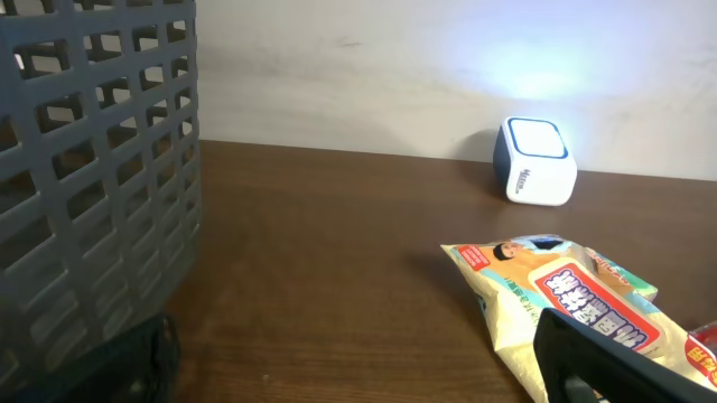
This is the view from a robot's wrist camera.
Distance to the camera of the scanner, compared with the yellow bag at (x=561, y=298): farther.
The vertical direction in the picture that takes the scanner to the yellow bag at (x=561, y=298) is down.
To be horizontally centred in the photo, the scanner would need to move left.
